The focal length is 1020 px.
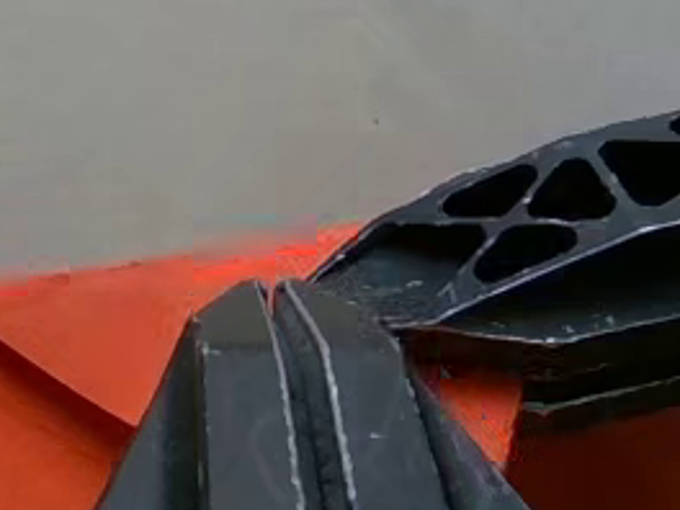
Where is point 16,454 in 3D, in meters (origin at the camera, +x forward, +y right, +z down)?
(0.102, -0.034, 0.021)

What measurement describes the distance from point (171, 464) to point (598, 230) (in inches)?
2.32

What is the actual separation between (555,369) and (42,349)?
55mm

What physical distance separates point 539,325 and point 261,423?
47 millimetres

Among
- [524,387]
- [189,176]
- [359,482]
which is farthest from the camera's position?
[189,176]

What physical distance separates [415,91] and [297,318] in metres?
0.100

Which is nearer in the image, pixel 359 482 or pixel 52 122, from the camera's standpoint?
pixel 359 482

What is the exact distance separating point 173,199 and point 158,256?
10 mm

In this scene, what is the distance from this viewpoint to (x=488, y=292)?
4.22 inches

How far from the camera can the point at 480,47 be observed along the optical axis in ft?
0.617

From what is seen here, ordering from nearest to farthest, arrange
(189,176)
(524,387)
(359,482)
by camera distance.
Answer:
(359,482)
(524,387)
(189,176)

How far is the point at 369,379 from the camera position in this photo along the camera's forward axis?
0.074 meters

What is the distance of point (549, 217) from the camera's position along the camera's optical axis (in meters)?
0.119

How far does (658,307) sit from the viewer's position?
0.358 feet

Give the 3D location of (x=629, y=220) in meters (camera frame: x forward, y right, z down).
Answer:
(0.110, 0.030, -0.004)

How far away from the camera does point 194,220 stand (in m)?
0.137

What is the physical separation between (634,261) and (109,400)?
0.187 ft

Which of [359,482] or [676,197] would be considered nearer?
[359,482]

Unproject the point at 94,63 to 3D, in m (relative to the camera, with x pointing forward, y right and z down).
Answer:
(0.141, -0.035, -0.027)

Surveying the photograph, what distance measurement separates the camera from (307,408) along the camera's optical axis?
0.237ft

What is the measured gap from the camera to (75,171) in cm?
13.1

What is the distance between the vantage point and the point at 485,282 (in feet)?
0.360
